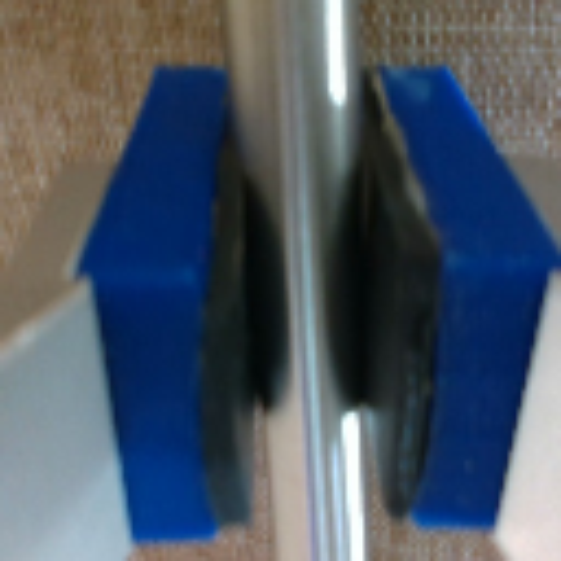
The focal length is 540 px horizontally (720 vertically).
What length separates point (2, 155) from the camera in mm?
298

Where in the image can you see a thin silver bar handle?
(308, 133)
